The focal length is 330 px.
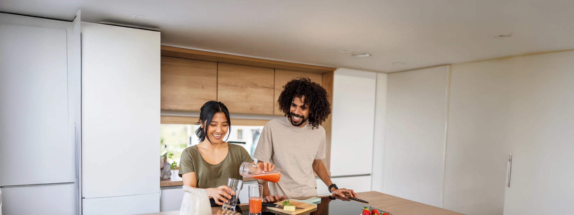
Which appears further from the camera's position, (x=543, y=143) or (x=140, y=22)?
(x=543, y=143)

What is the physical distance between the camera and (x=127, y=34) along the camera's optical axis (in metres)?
2.74

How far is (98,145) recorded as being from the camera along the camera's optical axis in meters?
2.63

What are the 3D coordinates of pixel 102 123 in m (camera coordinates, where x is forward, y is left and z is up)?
(2.65, 1.46, -0.13)

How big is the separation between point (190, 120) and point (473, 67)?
10.9 ft

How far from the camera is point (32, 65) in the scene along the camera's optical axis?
2527 millimetres

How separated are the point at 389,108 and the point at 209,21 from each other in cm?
325

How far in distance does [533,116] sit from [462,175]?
1.01 meters

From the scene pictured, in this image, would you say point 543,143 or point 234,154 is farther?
point 543,143

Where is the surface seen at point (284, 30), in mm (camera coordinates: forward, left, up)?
(2748, 24, 634)

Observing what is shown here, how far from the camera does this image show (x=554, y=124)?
122 inches

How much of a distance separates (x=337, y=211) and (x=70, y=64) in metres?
2.33

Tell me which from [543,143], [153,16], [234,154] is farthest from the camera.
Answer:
[543,143]

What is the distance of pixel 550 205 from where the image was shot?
3094 millimetres

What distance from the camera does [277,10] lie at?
88.1 inches

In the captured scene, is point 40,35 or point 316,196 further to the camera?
point 40,35

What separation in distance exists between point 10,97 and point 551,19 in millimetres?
3845

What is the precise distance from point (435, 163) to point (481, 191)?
625 mm

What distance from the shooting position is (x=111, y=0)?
215 centimetres

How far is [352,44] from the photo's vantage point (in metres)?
3.19

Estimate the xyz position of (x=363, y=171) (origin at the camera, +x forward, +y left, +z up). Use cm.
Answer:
(478, -109, -92)

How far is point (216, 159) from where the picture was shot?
1926 millimetres

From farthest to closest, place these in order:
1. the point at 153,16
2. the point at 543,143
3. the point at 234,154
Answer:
1. the point at 543,143
2. the point at 153,16
3. the point at 234,154
